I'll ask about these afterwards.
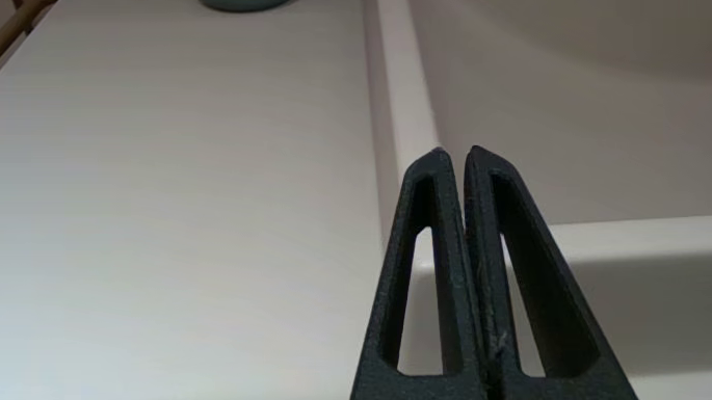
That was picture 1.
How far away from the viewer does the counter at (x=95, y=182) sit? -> 328 millimeters, roughly.
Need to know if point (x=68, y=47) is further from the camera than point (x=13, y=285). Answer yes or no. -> Yes
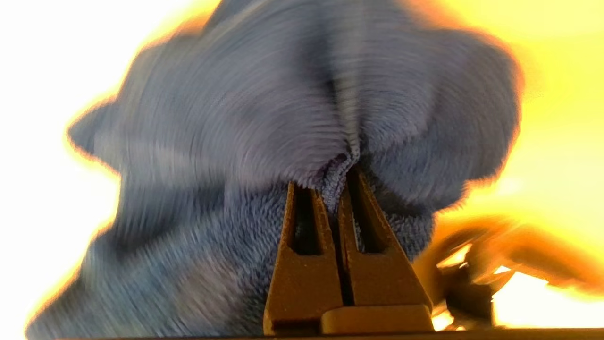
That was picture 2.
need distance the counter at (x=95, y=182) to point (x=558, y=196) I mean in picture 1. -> 239 millimeters
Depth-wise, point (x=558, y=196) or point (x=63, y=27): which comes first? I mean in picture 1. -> Should be point (x=558, y=196).
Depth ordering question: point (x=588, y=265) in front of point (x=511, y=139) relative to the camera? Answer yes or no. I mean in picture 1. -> Yes
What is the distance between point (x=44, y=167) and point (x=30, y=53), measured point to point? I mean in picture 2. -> My estimate is 59 millimeters.
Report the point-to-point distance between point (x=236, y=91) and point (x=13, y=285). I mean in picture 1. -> roughly 162 millimeters
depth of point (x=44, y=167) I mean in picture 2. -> Roughly 164 millimeters.
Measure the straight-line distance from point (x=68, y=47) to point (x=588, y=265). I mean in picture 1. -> Just about 380 millimeters.
